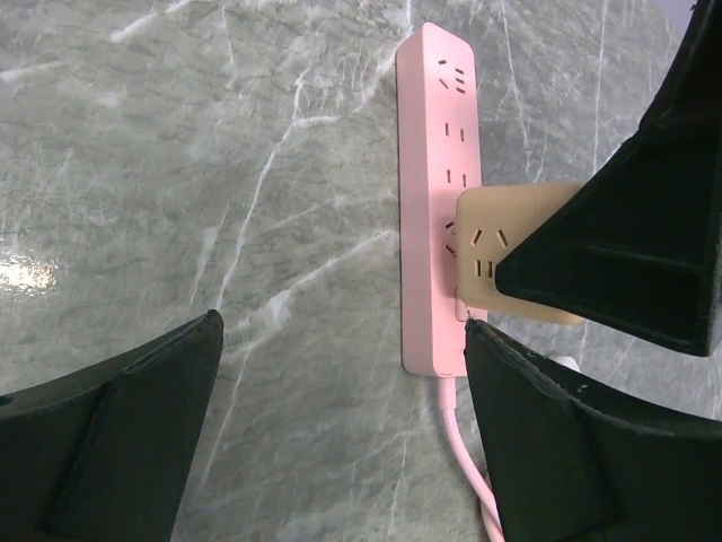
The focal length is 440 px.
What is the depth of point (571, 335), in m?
0.349
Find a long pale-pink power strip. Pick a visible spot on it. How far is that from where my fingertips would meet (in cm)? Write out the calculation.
Where the fingertips would meet: pixel (341, 326), depth ≈ 14.9 cm
Long pale-pink power strip: pixel (440, 155), depth ≈ 24.3 cm
Forward = object depth − fingertip depth = 24.3 − 14.9 = 9.4 cm
Right of the fingertips ≈ 5.0 cm
Down from the fingertips ≈ -8.3 cm
Distance = √(forward² + right² + down²) = √(9.4² + 5.0² + (-8.3)²) = 13.5 cm
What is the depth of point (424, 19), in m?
0.294
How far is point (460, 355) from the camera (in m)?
0.234
